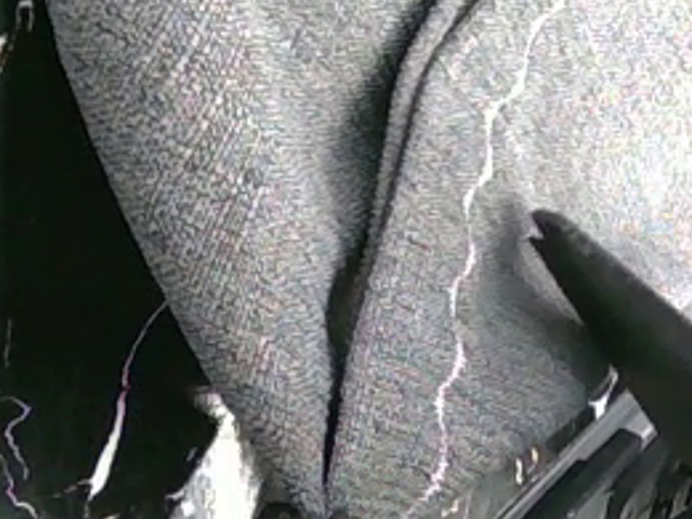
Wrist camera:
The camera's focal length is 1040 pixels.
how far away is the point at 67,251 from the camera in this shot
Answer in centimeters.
15.5 centimeters
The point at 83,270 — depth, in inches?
6.3 inches
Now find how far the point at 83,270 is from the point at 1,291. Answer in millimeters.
15 millimeters
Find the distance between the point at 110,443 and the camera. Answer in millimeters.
176 millimeters
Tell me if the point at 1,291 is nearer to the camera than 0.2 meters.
yep
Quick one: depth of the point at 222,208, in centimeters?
15.0 centimeters
